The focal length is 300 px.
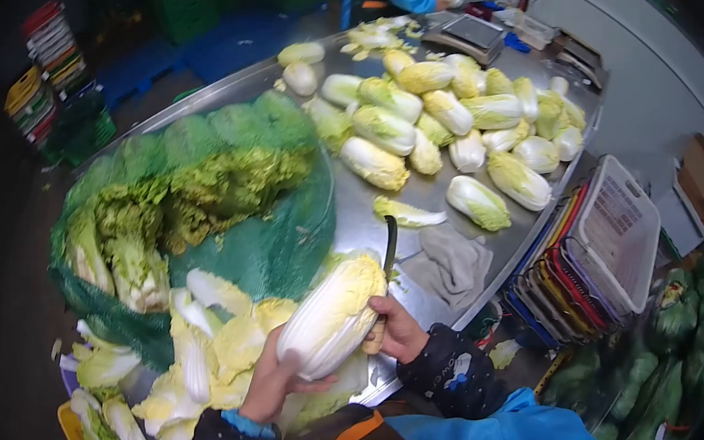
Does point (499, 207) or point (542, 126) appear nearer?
point (499, 207)

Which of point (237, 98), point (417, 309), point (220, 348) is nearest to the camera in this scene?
point (220, 348)

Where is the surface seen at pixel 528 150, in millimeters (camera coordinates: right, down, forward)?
(538, -190, 753)

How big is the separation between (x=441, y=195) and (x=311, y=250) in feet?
1.26

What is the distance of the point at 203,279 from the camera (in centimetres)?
56.5

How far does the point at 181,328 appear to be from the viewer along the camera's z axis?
0.49m

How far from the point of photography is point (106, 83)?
2315mm

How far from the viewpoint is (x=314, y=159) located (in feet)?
2.31

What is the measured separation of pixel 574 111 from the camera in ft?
2.92

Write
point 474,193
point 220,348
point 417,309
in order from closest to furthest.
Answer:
point 220,348 → point 417,309 → point 474,193

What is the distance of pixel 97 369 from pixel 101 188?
1.435ft

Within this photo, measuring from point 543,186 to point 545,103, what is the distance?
30.6cm

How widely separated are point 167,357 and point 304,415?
1.211ft

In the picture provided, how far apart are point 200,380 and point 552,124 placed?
1163 millimetres

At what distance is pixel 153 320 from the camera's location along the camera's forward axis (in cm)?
48.8

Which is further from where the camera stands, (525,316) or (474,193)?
(525,316)

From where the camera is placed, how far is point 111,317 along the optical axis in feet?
1.37

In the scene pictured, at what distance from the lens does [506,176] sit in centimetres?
73.6

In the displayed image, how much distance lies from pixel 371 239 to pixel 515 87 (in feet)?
2.29

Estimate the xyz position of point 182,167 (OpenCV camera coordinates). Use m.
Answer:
(-0.346, -0.102, 0.525)

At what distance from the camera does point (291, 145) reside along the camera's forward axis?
63.0 cm

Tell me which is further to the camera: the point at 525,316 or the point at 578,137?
the point at 525,316

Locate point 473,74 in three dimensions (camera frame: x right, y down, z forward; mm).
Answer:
(386, -430, 766)
